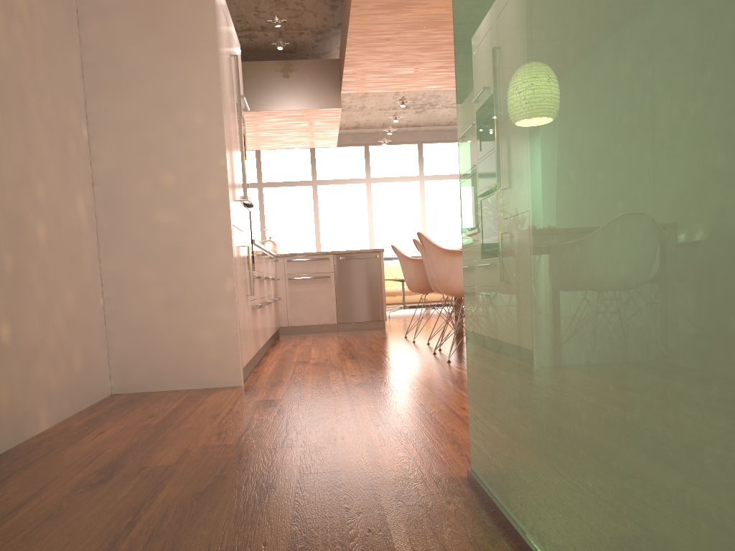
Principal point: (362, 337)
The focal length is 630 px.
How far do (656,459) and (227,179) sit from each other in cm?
309

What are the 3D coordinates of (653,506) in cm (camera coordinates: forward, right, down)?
(76, 35, 20)

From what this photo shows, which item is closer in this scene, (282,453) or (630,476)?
(630,476)

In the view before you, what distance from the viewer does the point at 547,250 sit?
41.4 inches

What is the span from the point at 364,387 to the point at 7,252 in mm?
1727

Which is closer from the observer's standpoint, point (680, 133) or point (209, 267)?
point (680, 133)

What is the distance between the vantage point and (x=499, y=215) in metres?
1.31

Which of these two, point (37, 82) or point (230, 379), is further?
point (230, 379)

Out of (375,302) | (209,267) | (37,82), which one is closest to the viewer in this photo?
(37,82)

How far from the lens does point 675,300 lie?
682 mm

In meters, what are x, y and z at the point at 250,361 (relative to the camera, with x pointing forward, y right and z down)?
(4.14, -0.73, 0.16)

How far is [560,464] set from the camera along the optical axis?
105cm

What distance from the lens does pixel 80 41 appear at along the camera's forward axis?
11.0ft

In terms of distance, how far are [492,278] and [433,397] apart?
5.18ft

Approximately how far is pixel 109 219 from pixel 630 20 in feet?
10.4

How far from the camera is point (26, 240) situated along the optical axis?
102 inches

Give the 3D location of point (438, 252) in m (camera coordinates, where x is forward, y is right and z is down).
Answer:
(4.11, 0.49, -0.55)

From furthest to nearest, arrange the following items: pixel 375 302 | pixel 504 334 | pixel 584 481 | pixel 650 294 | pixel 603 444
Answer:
pixel 375 302 > pixel 504 334 > pixel 584 481 > pixel 603 444 > pixel 650 294

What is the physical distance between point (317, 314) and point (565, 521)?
19.9 ft

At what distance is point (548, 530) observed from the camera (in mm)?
1129

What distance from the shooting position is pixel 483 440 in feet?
5.14

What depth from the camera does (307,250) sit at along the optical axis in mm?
12039

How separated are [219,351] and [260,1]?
445 cm
